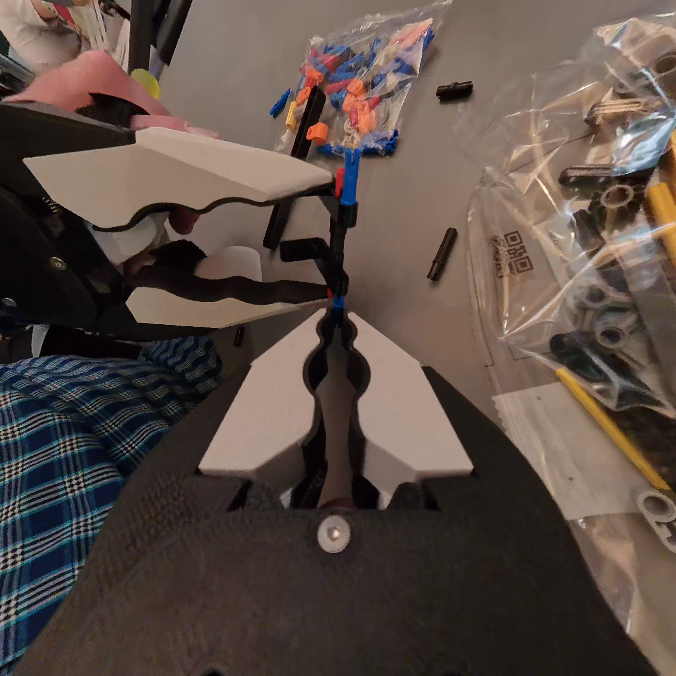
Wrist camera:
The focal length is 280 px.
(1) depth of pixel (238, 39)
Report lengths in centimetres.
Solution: Roughly 28.7 centimetres
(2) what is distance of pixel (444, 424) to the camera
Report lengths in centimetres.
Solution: Roughly 7.5 centimetres
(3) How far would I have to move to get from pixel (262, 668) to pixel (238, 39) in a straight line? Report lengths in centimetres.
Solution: Roughly 43.6 centimetres
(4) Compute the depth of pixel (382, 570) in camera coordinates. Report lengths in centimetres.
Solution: Roughly 4.5 centimetres
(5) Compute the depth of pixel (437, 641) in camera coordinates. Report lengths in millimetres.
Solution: Roughly 39 millimetres
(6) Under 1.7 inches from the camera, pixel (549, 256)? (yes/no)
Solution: No
